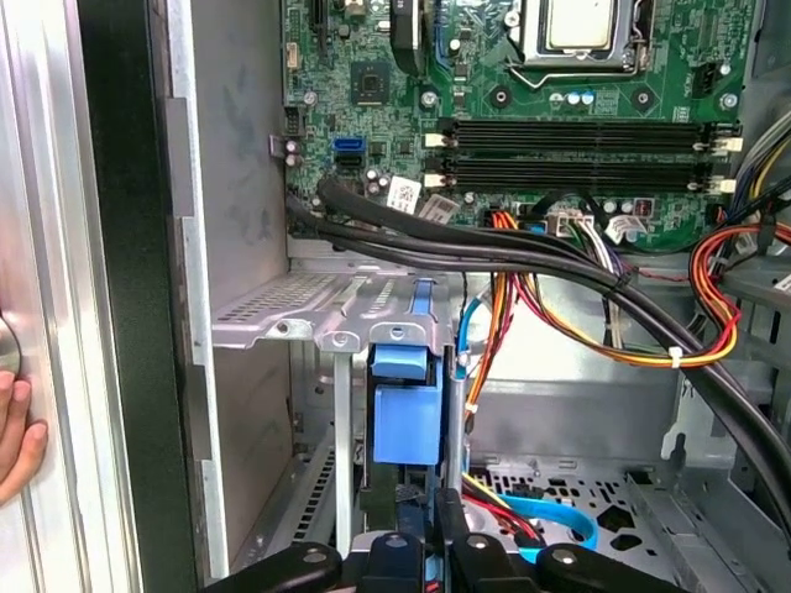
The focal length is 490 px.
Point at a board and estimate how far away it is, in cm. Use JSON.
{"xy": [696, 31], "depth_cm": 25.2}
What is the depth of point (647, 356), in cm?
20.7
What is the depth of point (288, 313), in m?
0.19
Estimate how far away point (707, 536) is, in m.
0.27
